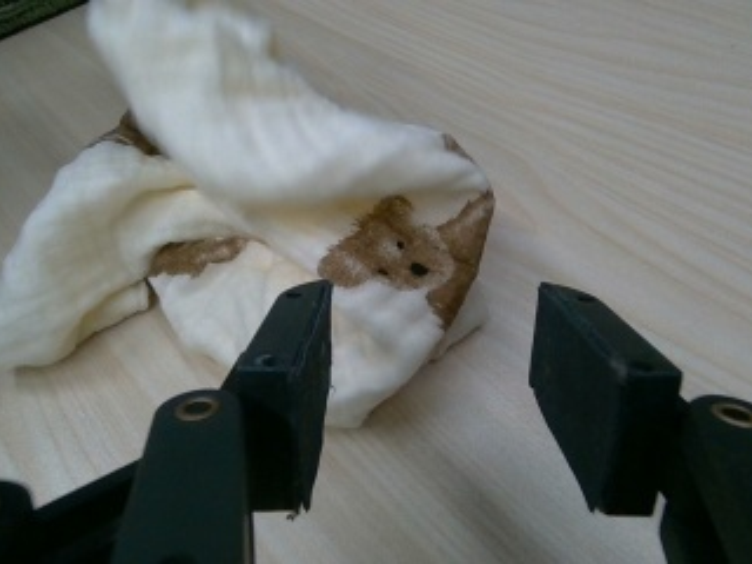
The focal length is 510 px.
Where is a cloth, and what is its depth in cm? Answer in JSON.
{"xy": [250, 193], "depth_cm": 13.4}
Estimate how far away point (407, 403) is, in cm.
15.0
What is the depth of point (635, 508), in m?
0.072
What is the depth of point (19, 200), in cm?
22.3
